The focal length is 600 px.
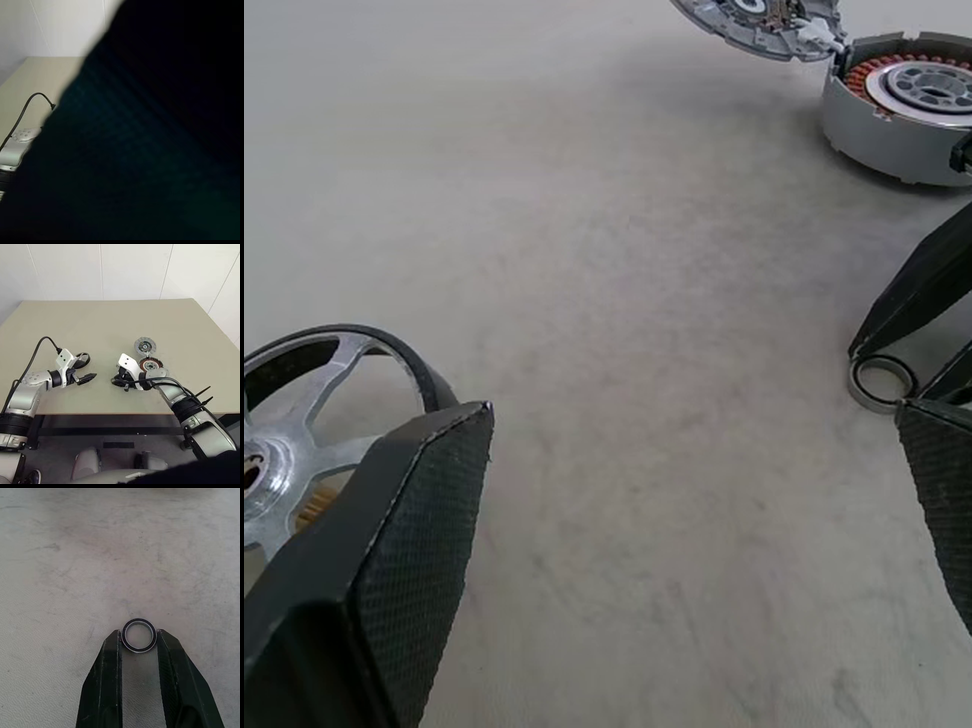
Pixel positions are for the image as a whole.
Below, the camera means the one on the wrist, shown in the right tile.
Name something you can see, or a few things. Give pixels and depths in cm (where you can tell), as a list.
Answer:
- ring [878,381]
- spoked rotor [249,472]: 12.0 cm

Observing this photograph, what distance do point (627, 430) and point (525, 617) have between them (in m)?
0.054

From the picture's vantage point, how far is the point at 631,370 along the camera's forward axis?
17.1 cm

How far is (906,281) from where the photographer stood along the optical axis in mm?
169

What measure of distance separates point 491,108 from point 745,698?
0.826ft

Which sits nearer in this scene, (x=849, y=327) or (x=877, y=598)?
(x=877, y=598)

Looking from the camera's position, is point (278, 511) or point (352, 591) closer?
point (352, 591)

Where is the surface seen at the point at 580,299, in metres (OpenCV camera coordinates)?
(-0.009, -0.021, 0.190)

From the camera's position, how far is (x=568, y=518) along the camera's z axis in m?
0.143

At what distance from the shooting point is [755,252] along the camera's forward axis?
0.203 meters

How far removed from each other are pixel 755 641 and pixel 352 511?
94 mm

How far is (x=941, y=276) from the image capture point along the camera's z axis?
6.52 inches

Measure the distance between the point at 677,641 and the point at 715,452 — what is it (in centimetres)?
4.8

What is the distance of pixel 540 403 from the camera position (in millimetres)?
165

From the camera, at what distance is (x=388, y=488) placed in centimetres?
6.8

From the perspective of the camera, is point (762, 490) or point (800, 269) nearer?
point (762, 490)

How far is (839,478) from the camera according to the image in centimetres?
14.7

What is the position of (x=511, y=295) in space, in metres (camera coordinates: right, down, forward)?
(-0.031, -0.022, 0.192)
